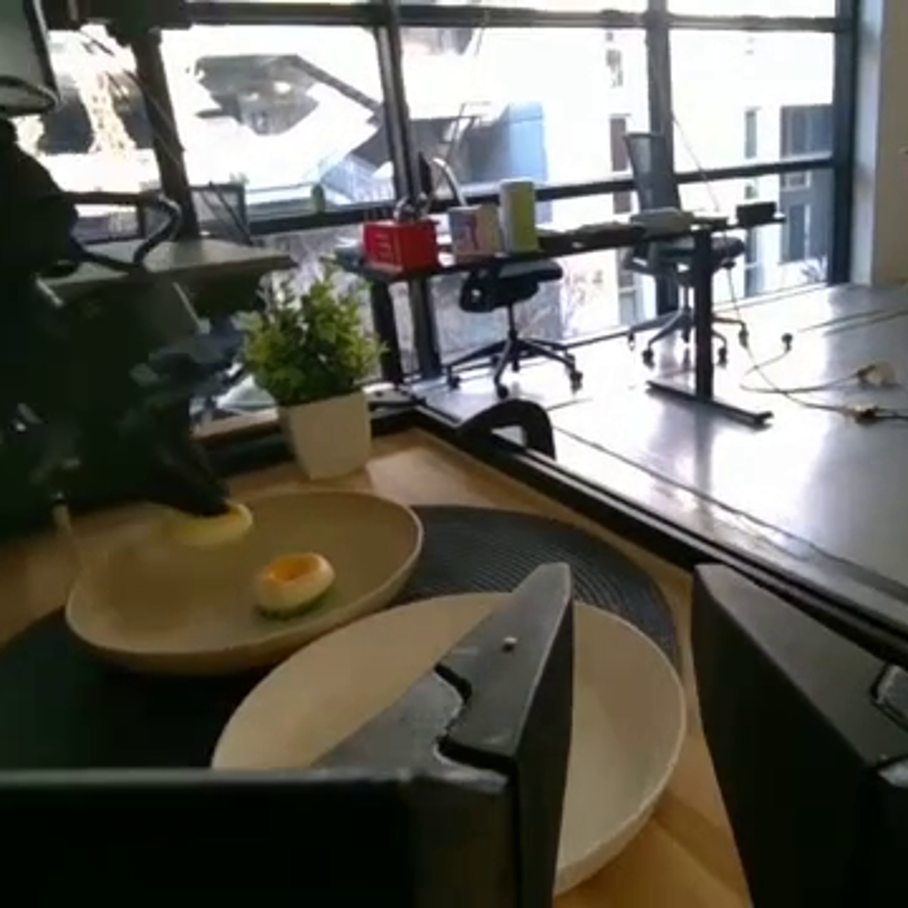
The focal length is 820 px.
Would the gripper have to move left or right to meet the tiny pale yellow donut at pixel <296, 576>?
left
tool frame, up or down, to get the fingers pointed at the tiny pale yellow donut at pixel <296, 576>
down
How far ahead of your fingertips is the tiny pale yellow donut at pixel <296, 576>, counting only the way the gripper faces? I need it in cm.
~32.3 centimeters
